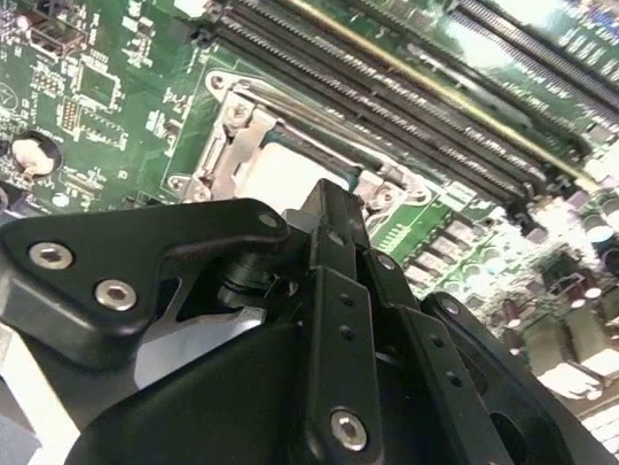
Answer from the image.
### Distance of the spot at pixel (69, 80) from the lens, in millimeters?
The camera is 191 millimeters from the spot at pixel (69, 80).

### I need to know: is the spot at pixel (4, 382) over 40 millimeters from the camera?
Yes.

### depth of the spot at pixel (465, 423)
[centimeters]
Roughly 7.7 centimeters.

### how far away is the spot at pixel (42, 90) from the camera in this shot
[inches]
7.7 inches or so.

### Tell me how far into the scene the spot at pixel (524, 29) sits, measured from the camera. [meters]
Close to 0.144 meters.

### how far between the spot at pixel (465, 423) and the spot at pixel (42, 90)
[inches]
About 8.3 inches.

